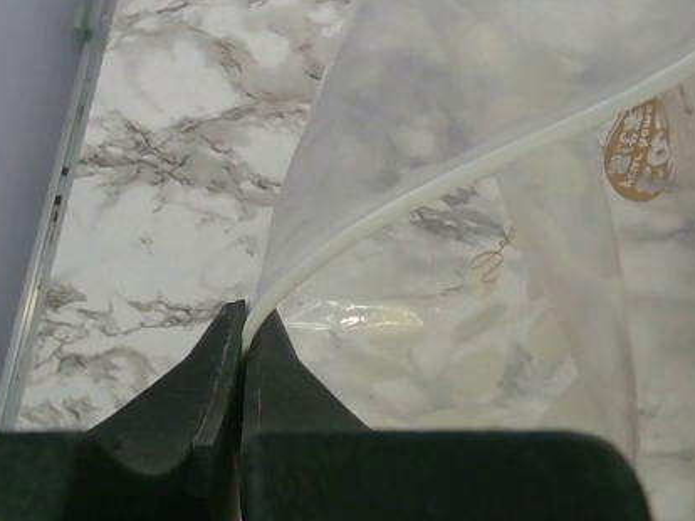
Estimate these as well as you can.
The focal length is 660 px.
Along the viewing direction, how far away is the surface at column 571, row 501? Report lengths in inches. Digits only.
1.3
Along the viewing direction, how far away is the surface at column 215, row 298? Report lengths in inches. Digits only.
18.8
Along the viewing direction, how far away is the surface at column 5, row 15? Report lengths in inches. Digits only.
20.9
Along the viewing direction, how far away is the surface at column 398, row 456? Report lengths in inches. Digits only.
1.3
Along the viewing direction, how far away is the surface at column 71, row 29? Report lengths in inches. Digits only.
24.0
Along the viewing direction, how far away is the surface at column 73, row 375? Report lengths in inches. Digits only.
19.3
